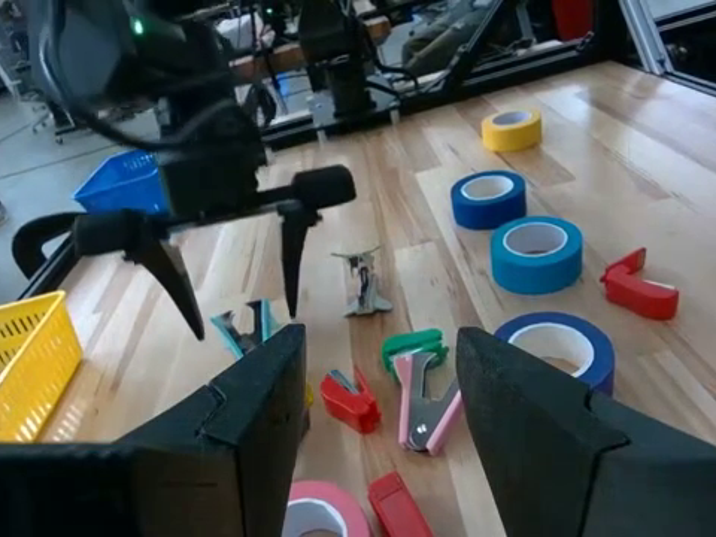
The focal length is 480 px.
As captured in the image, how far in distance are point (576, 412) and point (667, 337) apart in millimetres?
255

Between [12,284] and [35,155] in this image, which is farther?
[35,155]

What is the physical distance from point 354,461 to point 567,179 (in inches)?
12.88

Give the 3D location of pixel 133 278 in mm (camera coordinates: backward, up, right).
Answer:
(-491, -10, -233)

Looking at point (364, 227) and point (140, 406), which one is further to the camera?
point (364, 227)

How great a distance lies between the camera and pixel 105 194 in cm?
56.2

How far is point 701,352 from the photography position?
263 millimetres

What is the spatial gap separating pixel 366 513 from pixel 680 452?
0.658ft

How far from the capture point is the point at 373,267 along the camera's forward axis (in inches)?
15.87

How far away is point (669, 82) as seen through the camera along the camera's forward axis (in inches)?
22.54

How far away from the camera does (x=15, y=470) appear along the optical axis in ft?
0.110

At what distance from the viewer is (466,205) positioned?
40.8 centimetres

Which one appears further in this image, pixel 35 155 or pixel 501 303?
pixel 35 155

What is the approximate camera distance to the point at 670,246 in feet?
1.113

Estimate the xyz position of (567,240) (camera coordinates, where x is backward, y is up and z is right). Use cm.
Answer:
(-32.9, 1.8, 14.0)

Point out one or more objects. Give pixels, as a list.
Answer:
- teal staple remover (251, 340)

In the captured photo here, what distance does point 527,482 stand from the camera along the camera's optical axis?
0.076 meters

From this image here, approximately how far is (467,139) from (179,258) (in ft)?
1.261
